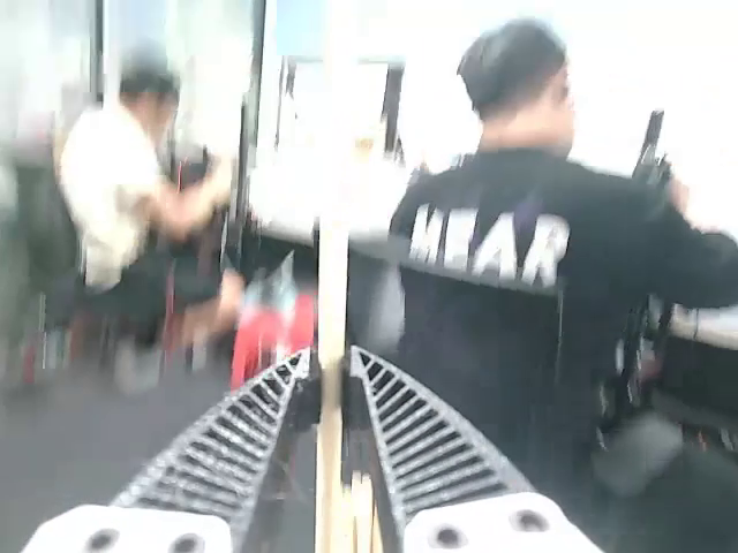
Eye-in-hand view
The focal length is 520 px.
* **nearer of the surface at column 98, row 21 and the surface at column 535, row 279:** The surface at column 535, row 279
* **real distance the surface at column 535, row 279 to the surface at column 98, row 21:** 208.1 cm
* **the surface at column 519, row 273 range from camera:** 67.0 cm
